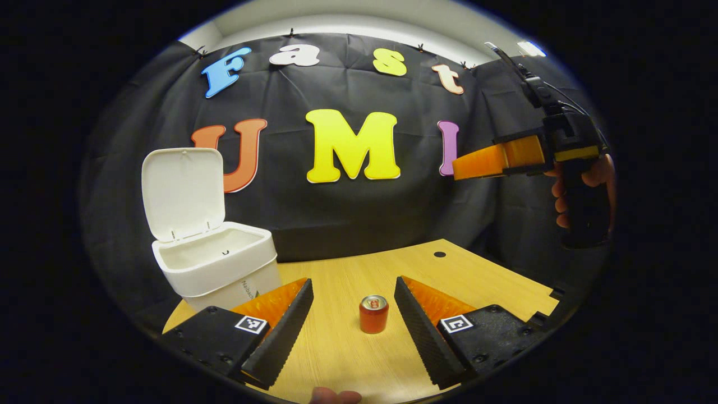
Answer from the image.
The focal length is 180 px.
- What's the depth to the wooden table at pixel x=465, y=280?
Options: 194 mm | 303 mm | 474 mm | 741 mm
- 474 mm
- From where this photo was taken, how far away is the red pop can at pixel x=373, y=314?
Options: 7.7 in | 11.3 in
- 11.3 in
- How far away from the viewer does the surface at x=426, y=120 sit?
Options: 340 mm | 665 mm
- 665 mm
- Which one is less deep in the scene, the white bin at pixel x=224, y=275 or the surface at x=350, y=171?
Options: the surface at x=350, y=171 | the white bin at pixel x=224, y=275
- the white bin at pixel x=224, y=275
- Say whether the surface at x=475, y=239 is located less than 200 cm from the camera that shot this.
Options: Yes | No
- Yes
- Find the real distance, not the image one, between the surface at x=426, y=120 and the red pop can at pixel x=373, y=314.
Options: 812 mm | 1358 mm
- 812 mm
